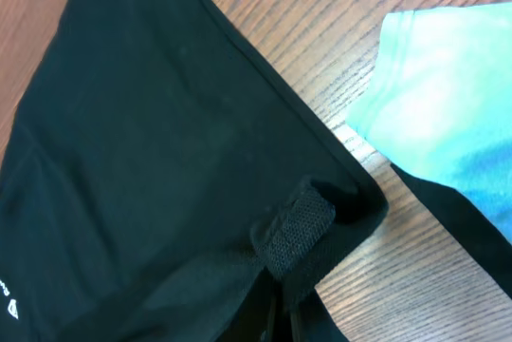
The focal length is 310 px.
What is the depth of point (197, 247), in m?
0.26
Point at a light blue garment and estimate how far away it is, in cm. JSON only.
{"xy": [470, 109], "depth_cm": 16.5}
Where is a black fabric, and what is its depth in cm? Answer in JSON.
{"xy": [458, 215], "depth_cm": 17.8}
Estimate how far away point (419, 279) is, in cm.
19.1
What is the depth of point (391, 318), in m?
0.20
